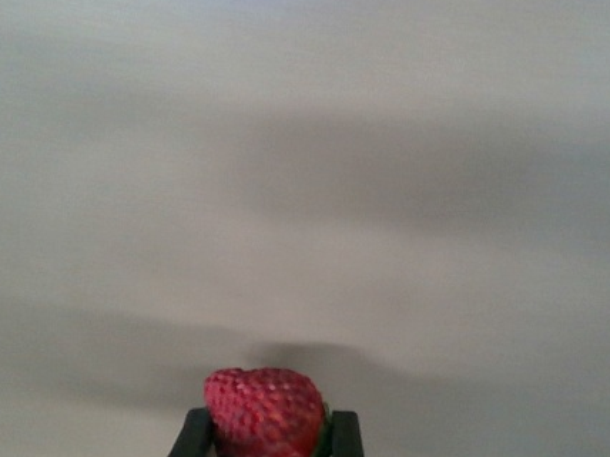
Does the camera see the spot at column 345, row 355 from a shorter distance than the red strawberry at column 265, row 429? No.
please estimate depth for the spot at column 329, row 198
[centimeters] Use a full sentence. From the viewpoint of this photo, the spot at column 329, row 198 is 16.0 centimeters away.
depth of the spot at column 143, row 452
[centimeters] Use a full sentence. The camera is separated from the spot at column 143, row 452 by 19.0 centimeters.
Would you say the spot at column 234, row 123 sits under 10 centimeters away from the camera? No.
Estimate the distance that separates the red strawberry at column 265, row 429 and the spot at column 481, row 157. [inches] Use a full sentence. The distance separating the red strawberry at column 265, row 429 and the spot at column 481, row 157 is roughly 3.7 inches.
